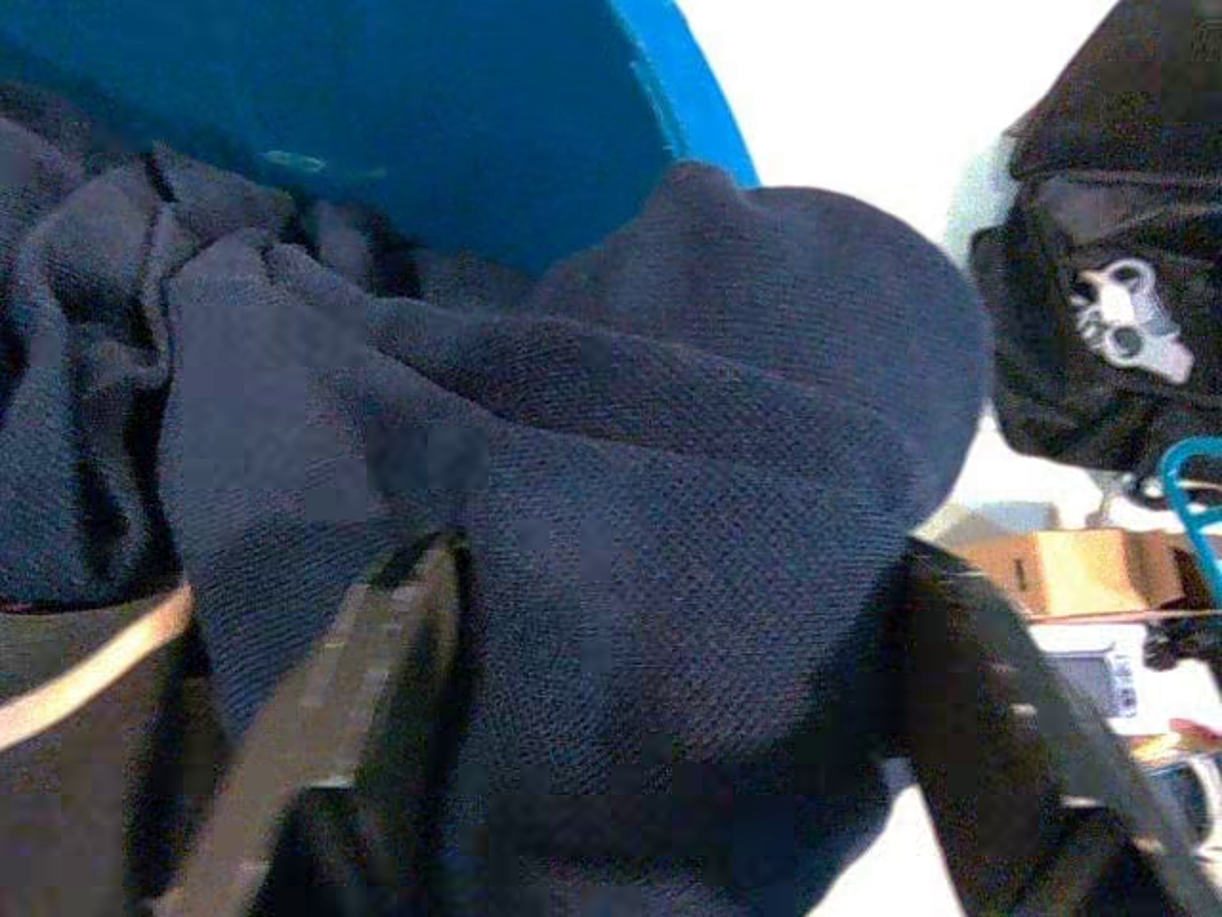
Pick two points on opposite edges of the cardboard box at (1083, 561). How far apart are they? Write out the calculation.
True span ≈ 9.0 cm
Edges: (1082, 530), (1085, 614)
Span in pixels = √((1085 - 1082)² + (614 - 530)²) = 84 px
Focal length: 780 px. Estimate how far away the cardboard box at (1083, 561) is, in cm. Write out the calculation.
Distance = focal length · true span / span in pixels = 780 · 9.0 / 84 = 83.6 cm
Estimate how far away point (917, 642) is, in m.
0.089
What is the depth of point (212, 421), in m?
0.145
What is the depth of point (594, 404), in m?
0.101
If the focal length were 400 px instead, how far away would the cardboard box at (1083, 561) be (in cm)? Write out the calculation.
Distance = focal length · true span / span in pixels = 400 · 9.0 / 84 = 42.9 cm
